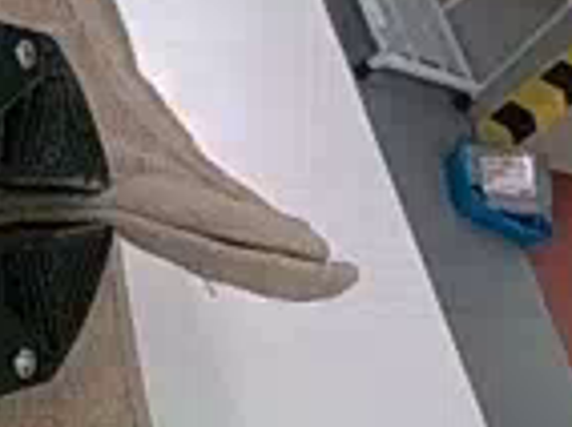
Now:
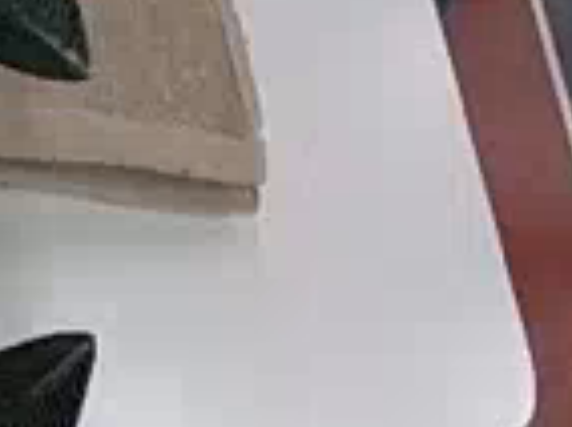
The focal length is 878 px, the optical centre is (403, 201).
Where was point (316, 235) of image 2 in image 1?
out of view
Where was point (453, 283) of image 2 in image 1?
out of view
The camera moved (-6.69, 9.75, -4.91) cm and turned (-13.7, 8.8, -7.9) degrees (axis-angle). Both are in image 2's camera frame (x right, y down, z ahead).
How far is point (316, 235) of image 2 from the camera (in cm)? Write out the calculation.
Same point in image 1: out of view, so can't triangulate
Depth ~ 39.5 cm
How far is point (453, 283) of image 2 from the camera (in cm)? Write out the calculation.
Same point in image 1: out of view, so can't triangulate
Depth ~ 47.9 cm
